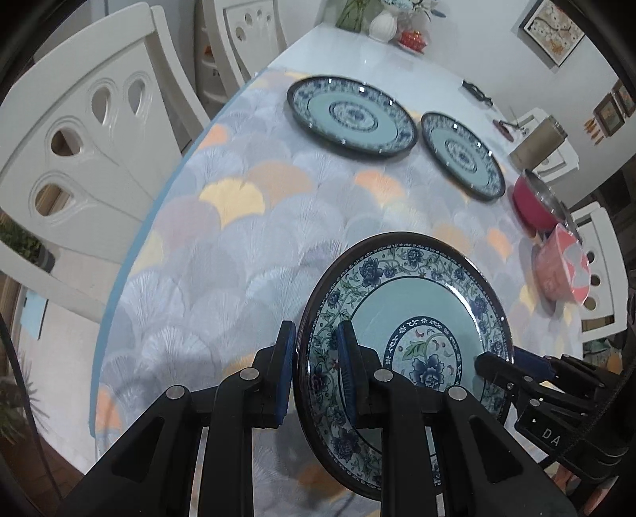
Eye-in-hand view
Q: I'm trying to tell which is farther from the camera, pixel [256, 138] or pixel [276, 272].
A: Pixel [256, 138]
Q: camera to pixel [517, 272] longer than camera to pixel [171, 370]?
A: Yes
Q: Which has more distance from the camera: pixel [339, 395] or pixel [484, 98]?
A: Pixel [484, 98]
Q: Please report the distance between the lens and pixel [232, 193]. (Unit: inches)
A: About 7.6 in
